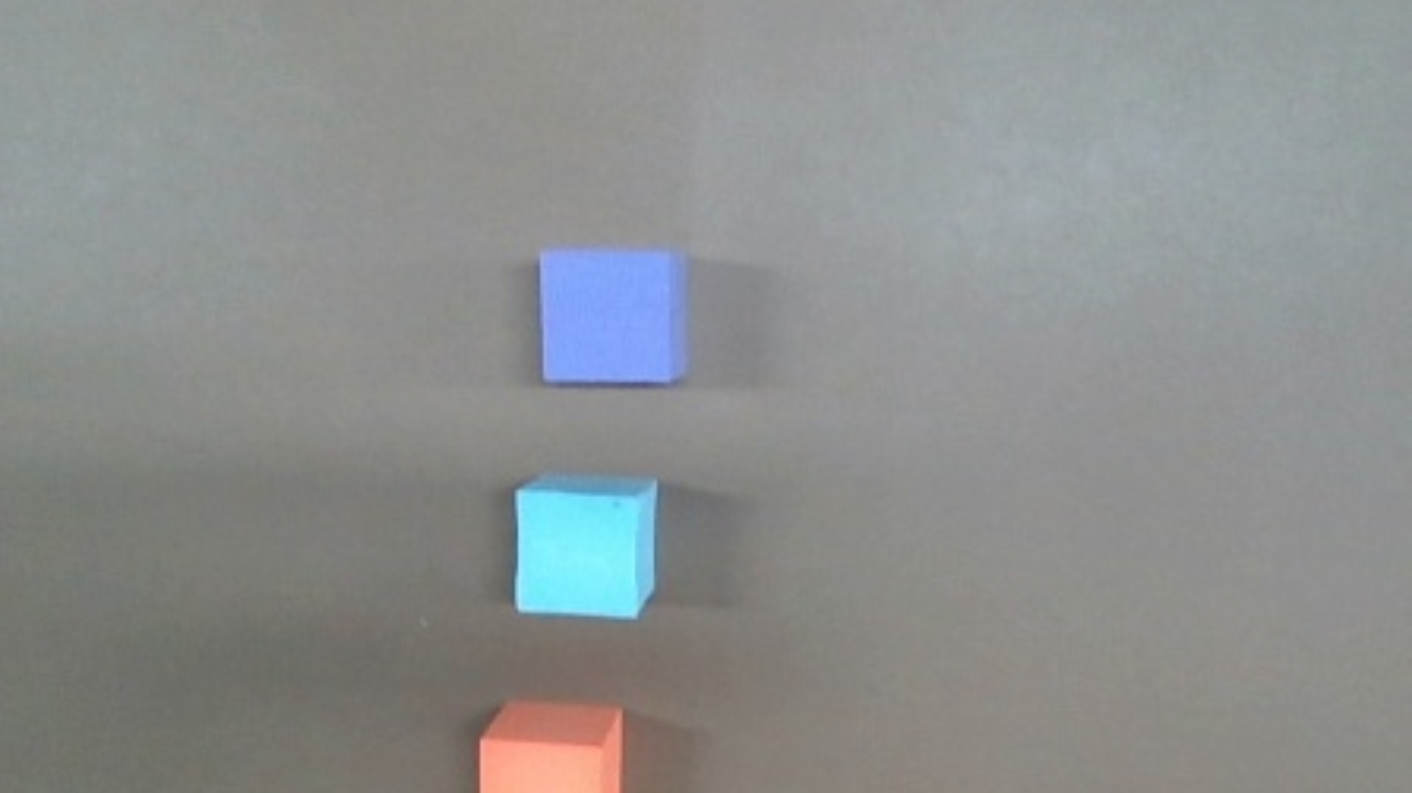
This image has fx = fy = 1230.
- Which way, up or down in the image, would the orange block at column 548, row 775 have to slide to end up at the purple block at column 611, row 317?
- Up.
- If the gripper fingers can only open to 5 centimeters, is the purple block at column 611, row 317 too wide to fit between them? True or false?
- True.
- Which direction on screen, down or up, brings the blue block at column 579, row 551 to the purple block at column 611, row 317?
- Up.
